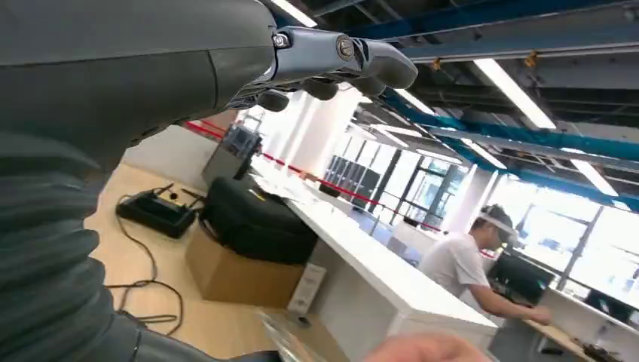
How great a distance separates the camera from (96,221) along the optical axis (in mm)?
815
